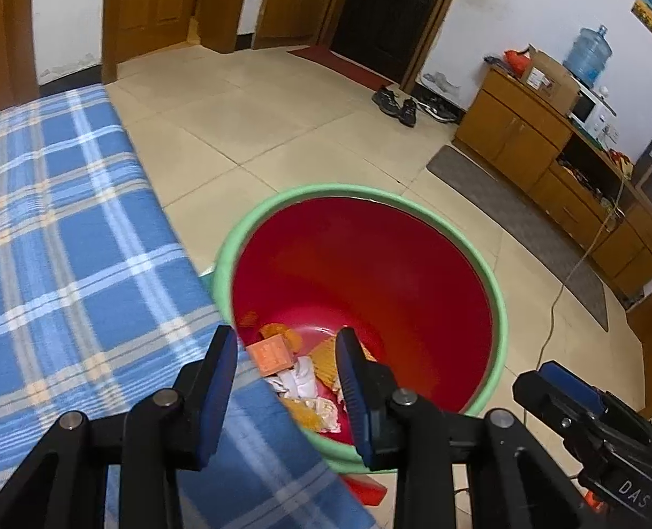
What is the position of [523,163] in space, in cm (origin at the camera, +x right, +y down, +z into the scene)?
(117.1, -56.6, 160.3)

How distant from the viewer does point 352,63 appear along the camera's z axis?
7.738 ft

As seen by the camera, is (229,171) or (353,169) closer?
(229,171)

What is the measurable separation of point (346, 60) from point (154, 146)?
79.15 inches

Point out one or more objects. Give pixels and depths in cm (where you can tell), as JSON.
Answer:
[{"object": "cable", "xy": [552, 319]}, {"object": "blue plaid table", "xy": [27, 245], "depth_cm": 14.5}, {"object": "yellow foam net", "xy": [308, 411]}]

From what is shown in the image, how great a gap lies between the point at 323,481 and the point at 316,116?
5.324 feet

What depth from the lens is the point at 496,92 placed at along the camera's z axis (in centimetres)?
149.5

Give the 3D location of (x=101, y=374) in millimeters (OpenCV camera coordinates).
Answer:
(-110, 57, 129)

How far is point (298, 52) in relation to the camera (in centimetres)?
218.1

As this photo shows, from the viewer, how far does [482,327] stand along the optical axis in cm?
27.5

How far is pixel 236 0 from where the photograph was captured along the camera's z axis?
152.5cm

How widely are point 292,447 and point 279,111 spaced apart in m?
1.568

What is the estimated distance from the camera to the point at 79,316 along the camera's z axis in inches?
5.50

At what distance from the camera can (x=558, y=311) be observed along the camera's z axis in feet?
4.085

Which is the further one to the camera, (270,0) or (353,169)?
(270,0)

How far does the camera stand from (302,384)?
40.7cm

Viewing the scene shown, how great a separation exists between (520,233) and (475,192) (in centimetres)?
32.2

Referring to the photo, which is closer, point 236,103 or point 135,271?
point 135,271
